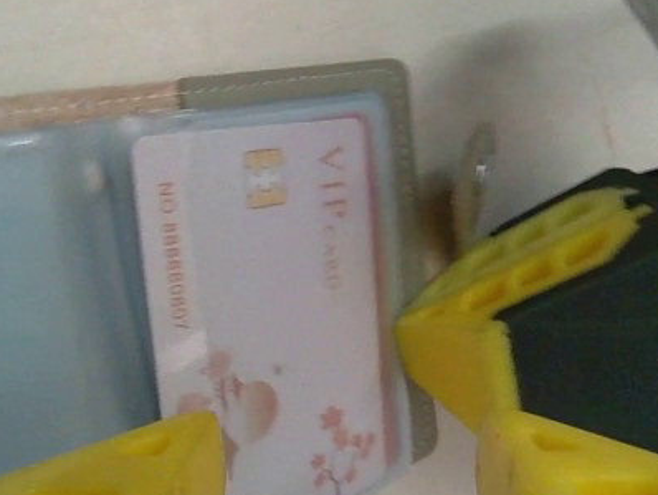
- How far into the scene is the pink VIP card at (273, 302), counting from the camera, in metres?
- Roughly 0.136 metres
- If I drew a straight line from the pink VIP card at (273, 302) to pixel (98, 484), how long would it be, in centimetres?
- Roughly 6.6 centimetres
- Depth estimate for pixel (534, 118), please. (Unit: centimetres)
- Roughly 19.1 centimetres
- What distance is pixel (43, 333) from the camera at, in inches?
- Roughly 4.4 inches
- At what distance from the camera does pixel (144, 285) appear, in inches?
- Roughly 4.8 inches
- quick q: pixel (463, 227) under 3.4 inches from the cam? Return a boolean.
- False
